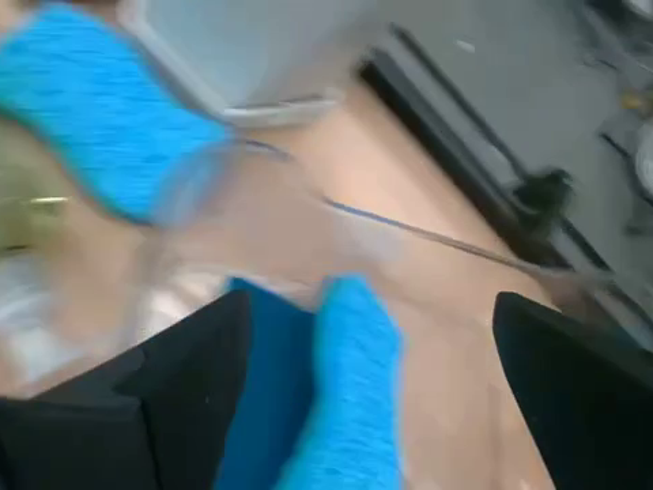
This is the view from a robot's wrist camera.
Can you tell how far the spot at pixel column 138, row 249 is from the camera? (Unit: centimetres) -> Around 22.0 centimetres.
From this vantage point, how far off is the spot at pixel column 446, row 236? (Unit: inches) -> Around 12.8 inches.
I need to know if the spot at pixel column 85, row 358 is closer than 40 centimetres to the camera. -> Yes.
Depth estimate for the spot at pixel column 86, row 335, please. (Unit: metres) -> Around 0.198 metres.
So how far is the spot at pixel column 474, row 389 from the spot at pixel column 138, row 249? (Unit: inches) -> Around 8.9 inches.
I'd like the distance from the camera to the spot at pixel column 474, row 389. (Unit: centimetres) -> Around 29.4 centimetres.
